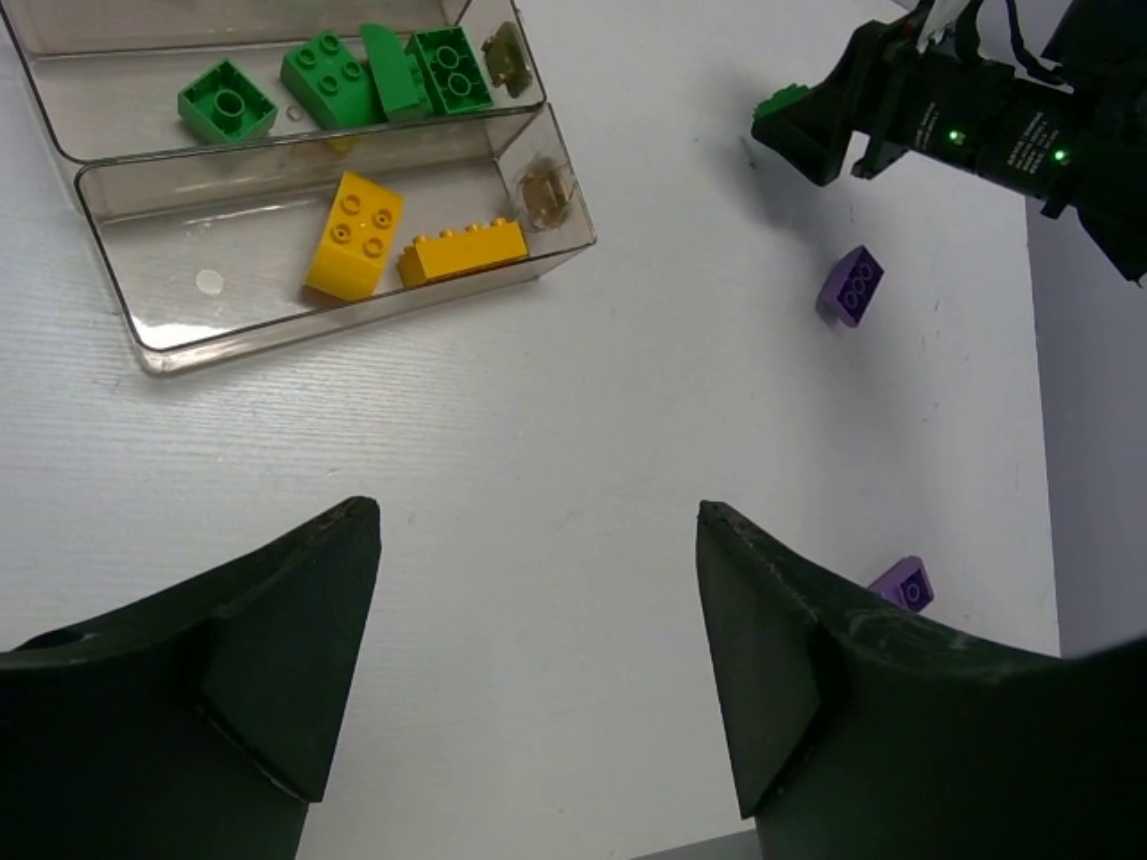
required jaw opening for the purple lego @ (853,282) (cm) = 3.7
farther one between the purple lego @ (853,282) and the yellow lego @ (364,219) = purple lego
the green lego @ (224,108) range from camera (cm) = 34.4
